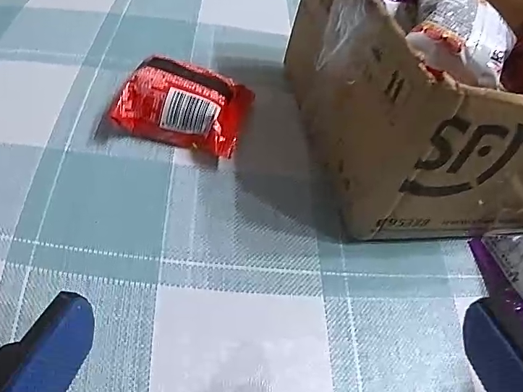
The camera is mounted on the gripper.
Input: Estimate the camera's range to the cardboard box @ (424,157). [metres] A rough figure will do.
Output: Roughly 0.20 m.
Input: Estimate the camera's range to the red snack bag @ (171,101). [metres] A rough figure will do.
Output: Roughly 0.26 m.
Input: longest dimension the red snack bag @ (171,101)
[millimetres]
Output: Roughly 77 mm.
